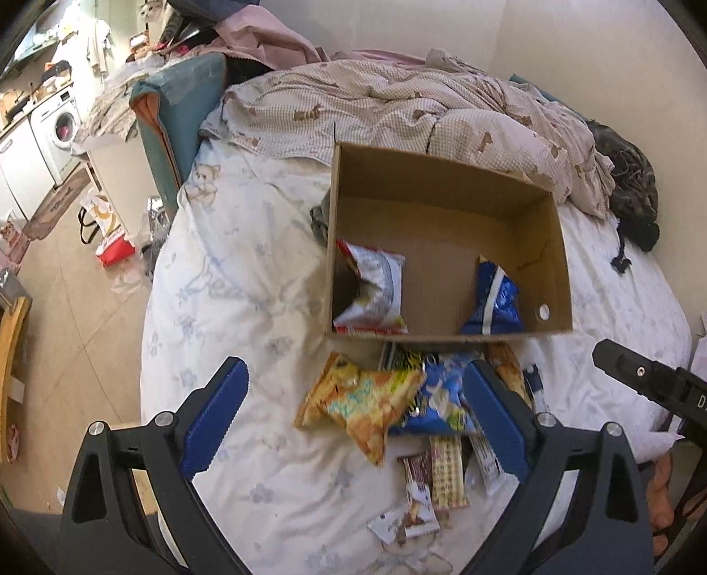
**Pixel 306,157: more than 100 centimeters from the lens or not? Write 1 for yes and 0 for no.**
0

**How far is pixel 429,134 from where the picture was taken, in cm? Just the number.**
49.4

**Can you tell if pixel 173,268 is closer to the camera than pixel 455,390? Write 1 for yes and 0 for no.**
0

**How far off is pixel 169,150 from whoever took this picture, in cm? Just the number.**
37.1

**What is the depth value of pixel 464,339, in cm? Just the number.**
22.7

**What's the range from the camera to pixel 532,340, in cm? Just the number.**
32.3

